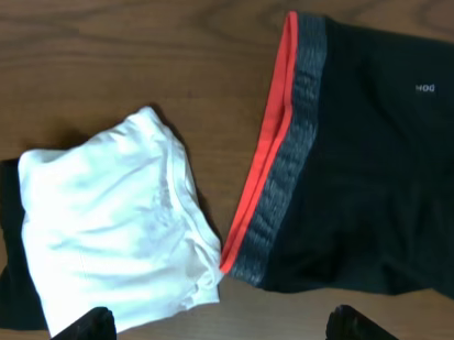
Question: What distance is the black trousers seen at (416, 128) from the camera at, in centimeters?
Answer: It's 43.9 cm away.

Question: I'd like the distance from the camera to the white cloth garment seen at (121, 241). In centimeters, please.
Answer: About 38.2 cm from the camera.

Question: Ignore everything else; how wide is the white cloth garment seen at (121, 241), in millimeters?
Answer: It's about 189 mm across.

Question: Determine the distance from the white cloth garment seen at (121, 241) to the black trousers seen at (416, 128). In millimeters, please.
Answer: Somewhere around 376 mm.

